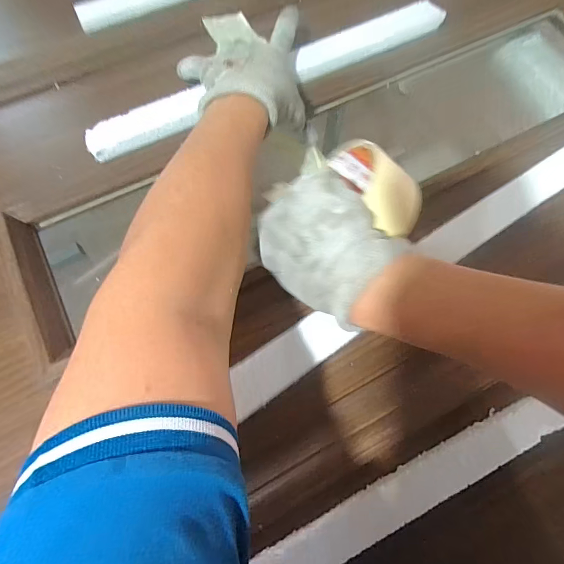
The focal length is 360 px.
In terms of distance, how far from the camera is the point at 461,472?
0.846 ft

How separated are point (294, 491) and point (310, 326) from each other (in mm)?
123

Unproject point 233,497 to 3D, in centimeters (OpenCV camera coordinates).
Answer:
(-1.9, 8.7, 14.7)

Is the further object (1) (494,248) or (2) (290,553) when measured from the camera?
(1) (494,248)

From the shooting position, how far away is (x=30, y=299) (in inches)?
12.71

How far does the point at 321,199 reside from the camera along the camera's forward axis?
22.7 cm

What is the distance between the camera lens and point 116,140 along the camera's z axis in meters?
0.357

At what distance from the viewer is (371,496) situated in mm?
258

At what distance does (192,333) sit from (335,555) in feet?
0.637

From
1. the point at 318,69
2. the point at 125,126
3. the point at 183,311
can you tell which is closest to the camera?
the point at 183,311

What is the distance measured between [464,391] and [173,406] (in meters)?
0.241

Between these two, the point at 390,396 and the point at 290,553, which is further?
the point at 390,396

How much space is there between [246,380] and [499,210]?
26.9cm

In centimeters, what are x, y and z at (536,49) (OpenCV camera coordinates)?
(34.3, -31.4, 48.2)

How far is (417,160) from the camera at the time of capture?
140.1 centimetres

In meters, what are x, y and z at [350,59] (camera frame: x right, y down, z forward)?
(0.077, -0.249, 0.407)

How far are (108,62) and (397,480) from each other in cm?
52.4

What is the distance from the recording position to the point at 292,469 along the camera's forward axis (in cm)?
27.1

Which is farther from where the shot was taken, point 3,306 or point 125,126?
point 125,126

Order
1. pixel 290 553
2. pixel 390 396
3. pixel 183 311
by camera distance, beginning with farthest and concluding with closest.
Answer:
pixel 390 396, pixel 290 553, pixel 183 311

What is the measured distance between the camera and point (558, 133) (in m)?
0.363

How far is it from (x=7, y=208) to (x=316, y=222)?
30.8 centimetres

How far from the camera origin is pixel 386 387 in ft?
0.962
